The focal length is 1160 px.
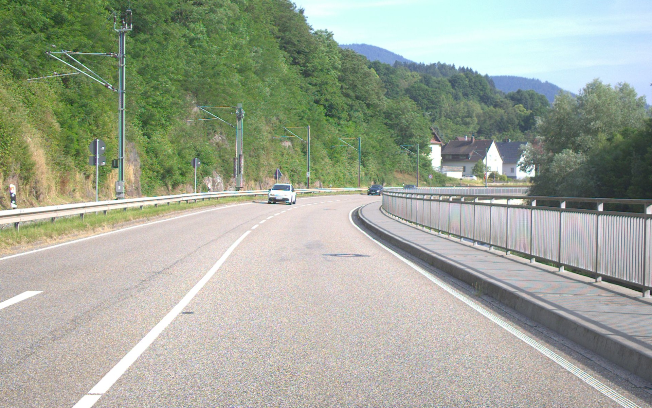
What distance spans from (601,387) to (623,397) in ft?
1.39

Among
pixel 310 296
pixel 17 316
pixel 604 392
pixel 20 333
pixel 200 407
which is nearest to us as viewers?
pixel 200 407

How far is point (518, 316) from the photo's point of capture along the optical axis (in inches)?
546

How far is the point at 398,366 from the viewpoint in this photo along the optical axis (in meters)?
9.86

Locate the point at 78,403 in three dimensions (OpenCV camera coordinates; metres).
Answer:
(-1.67, 1.37, 7.90)

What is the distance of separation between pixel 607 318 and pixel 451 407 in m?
4.72

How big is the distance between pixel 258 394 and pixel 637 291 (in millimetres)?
8440

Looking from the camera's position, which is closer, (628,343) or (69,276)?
(628,343)

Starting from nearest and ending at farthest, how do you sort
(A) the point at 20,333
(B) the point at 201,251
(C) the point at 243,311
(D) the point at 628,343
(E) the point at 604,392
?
(E) the point at 604,392 → (D) the point at 628,343 → (A) the point at 20,333 → (C) the point at 243,311 → (B) the point at 201,251

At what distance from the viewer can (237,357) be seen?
10157 millimetres

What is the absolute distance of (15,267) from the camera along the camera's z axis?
19927 mm

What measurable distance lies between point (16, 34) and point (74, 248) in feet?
159

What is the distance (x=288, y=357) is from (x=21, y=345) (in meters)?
2.52

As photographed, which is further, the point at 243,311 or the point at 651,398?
the point at 243,311

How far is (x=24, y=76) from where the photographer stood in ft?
228

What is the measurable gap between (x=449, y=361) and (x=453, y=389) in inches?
59.5

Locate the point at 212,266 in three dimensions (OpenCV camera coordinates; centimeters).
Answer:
(-206, 121, 2153)

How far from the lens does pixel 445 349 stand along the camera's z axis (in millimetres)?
10964

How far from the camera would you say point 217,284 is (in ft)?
57.7

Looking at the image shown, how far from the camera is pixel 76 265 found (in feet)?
68.4

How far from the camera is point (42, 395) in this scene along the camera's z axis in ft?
27.0

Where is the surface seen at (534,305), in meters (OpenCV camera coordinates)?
(2.57, 1.27, 14.18)
